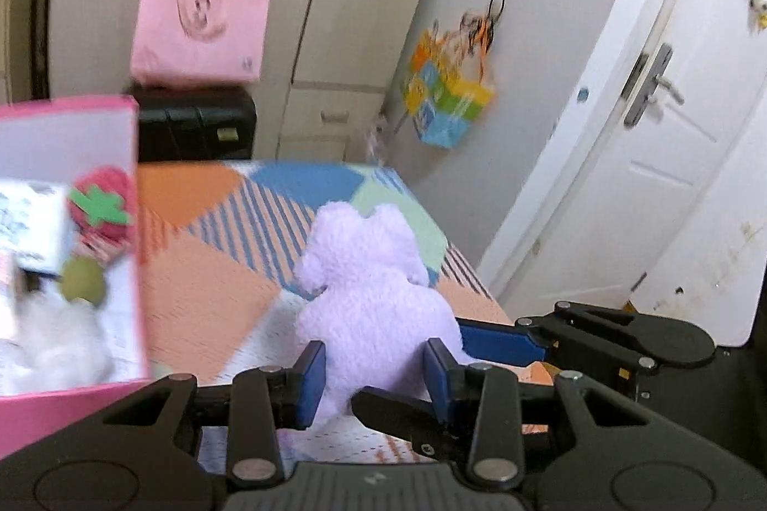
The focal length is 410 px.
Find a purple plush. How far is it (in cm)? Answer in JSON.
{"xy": [374, 315], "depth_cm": 15.2}
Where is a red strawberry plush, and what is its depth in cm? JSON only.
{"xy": [98, 203], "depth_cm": 26.8}
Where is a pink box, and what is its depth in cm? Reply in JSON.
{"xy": [53, 141], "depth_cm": 28.0}
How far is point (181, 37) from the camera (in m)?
0.750
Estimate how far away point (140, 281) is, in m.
0.300
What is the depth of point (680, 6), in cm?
55.9
